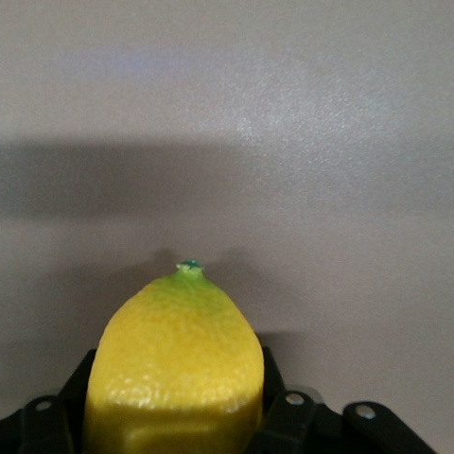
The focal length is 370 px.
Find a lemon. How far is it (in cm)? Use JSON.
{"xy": [175, 382], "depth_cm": 10.2}
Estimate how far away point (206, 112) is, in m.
0.144
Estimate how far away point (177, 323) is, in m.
0.114
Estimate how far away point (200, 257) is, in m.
0.156
